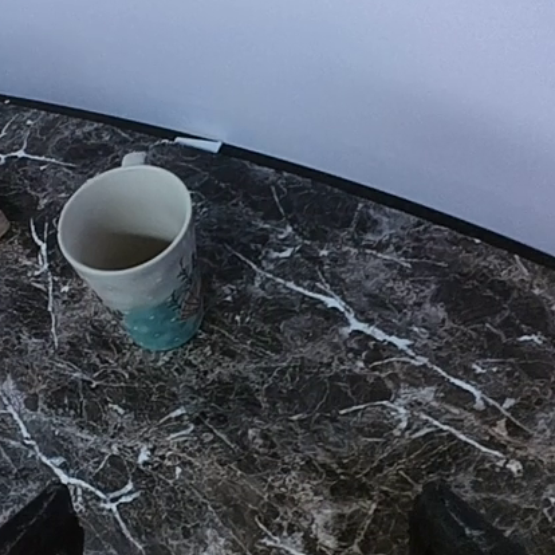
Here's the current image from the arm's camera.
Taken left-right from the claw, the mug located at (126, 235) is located 9.2 centimetres to the left.
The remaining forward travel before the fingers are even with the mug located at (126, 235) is 26.4 centimetres.
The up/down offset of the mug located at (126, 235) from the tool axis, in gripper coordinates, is 3.1 centimetres down.
